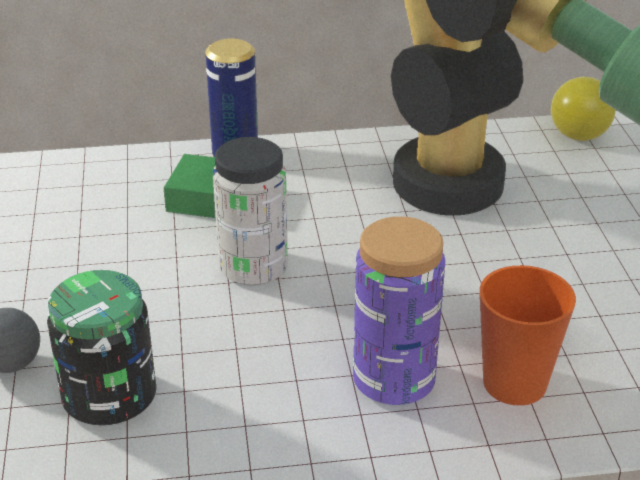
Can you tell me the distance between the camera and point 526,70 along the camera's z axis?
167.5cm

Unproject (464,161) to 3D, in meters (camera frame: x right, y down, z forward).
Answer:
(0.150, -0.082, 1.156)

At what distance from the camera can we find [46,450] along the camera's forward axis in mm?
897

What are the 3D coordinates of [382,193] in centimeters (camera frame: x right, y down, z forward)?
(6.8, -5.0, 120.2)

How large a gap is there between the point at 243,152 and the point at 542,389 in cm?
34.0

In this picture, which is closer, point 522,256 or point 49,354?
point 49,354

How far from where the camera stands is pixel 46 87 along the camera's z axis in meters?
1.582

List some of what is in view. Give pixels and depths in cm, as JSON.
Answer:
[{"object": "ball", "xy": [581, 109], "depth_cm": 124.5}, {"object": "can", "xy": [231, 91], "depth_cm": 118.9}]

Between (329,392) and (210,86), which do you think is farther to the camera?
(210,86)

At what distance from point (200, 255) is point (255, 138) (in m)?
0.145

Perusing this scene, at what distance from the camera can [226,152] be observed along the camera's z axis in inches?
40.06

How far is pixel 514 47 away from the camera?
3.675 feet

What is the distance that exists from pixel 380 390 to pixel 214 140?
1.396ft

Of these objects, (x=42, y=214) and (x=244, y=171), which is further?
(x=42, y=214)

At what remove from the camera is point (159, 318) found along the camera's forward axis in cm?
103.1

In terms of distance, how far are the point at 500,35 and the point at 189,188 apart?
354mm

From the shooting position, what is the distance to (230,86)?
1.185 meters

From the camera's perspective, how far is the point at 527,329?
0.876 m
